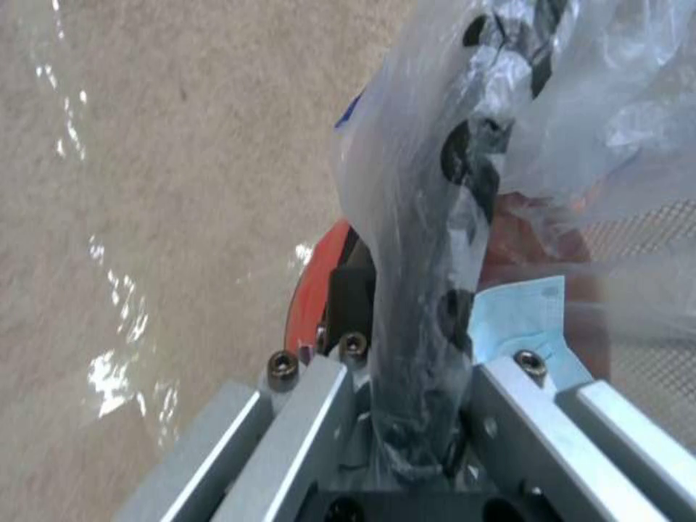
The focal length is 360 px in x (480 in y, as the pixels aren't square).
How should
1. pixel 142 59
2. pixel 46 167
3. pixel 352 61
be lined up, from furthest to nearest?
pixel 352 61 > pixel 142 59 > pixel 46 167

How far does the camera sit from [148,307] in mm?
384

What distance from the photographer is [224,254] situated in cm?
42.2

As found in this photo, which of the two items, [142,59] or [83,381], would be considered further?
[142,59]

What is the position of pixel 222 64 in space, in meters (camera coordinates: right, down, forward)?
(-0.165, -0.191, 0.461)

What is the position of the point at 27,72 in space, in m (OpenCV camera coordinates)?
(-0.353, -0.153, 0.384)

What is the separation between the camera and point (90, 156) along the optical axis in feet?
1.282

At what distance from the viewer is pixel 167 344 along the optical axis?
1.258ft

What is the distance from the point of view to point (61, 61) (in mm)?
396

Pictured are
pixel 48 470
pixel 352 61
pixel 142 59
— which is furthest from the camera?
pixel 352 61

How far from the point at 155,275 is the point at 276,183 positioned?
0.540 ft

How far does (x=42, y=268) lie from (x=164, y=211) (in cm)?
12.3

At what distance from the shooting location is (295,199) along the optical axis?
464mm

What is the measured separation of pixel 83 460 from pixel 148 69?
1.095 ft

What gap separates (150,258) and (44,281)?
9.8cm

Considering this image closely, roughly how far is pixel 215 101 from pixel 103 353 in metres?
0.256

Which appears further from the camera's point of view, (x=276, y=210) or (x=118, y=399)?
(x=276, y=210)

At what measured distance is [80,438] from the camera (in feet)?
1.120

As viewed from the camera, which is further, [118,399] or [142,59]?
[142,59]

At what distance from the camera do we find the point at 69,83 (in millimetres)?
395

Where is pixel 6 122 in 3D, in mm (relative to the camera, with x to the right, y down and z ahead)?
(-363, -108, 369)

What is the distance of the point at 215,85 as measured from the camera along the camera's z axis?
17.83 inches

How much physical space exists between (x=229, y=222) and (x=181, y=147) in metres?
0.089
